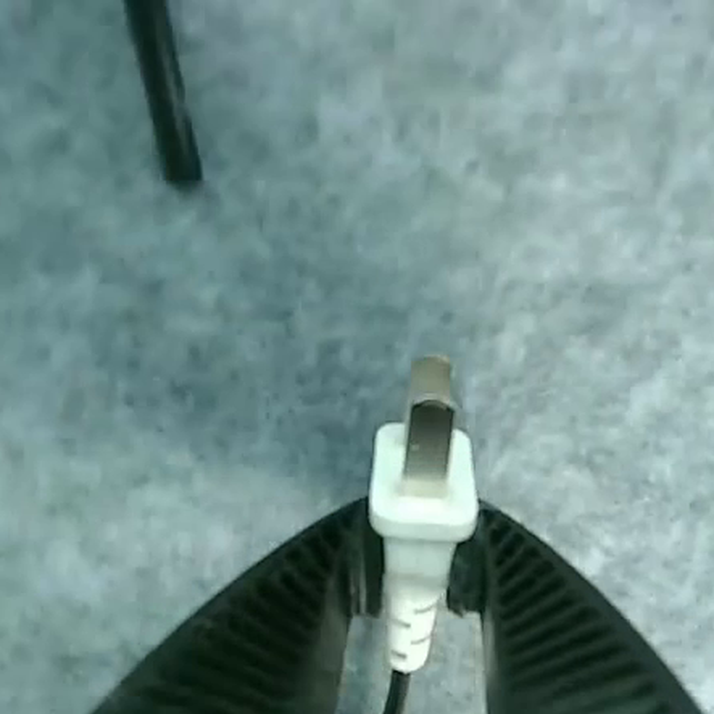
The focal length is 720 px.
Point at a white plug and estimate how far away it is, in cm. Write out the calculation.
Pixel: (421, 479)
Edges: (369, 515), (477, 515)
Apparent span = 477 - 369 = 108 px
Physical span ~ 1.5 cm
Depth = focal length * physical span / apparent span = 720 * 1.5 / 108 = 10.0 cm
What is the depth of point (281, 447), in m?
0.12
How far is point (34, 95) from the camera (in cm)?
10.6
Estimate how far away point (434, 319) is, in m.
0.12
